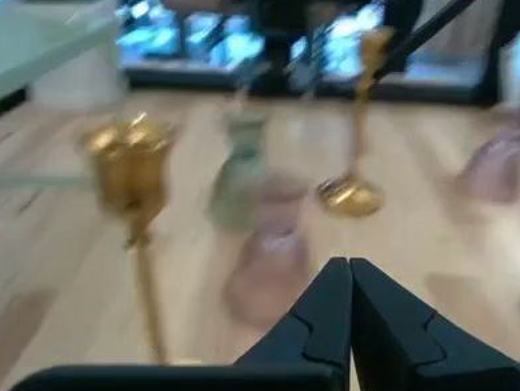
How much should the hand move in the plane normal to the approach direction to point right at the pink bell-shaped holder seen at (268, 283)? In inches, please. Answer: 1.6 inches to the left and 3.7 inches down.
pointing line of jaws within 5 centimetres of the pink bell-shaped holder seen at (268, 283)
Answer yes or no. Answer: No.
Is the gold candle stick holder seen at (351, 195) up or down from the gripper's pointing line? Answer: Down.
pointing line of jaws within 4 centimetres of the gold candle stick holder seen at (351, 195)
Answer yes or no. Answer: No.
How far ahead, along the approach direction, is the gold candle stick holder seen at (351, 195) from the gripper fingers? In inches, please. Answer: Approx. 12.4 inches.
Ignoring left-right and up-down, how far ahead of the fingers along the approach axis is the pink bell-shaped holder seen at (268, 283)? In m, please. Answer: Approx. 0.161 metres.
